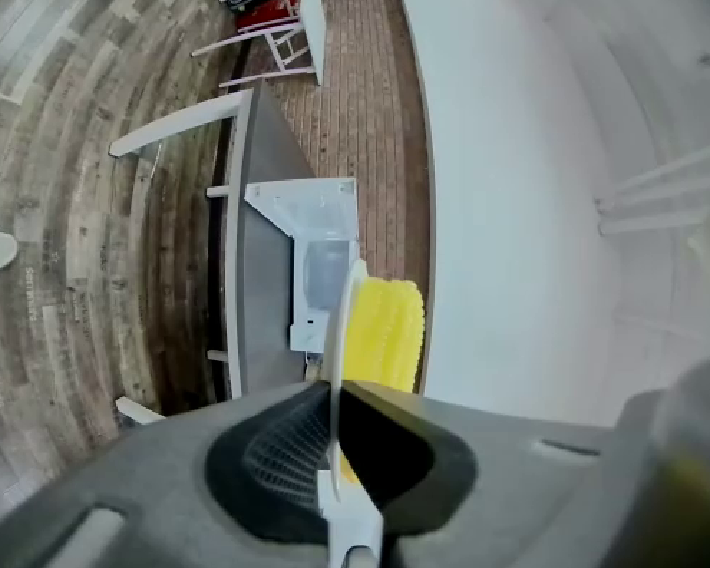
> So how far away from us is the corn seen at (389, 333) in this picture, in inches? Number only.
5.1
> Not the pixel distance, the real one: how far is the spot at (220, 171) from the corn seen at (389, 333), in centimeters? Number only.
169.8
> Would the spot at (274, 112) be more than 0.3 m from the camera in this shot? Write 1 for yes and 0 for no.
1
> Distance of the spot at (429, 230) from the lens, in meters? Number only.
1.245
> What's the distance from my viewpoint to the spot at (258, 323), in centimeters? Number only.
55.9
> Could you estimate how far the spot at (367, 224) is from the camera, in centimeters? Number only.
125.3
